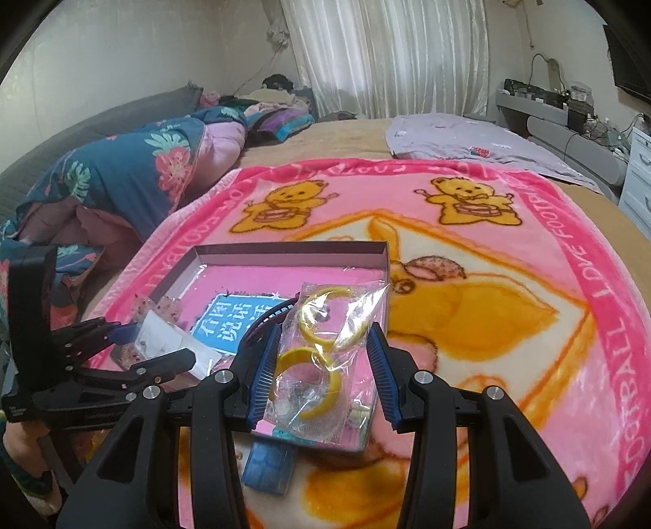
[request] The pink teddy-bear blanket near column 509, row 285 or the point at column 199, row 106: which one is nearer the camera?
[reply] the pink teddy-bear blanket near column 509, row 285
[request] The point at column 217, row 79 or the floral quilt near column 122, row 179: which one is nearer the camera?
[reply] the floral quilt near column 122, row 179
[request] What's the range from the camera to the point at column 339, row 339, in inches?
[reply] ~4.9 in
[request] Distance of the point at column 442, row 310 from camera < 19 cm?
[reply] no
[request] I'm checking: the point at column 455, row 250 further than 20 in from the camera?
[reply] no
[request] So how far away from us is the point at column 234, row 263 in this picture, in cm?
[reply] ~36.4 cm
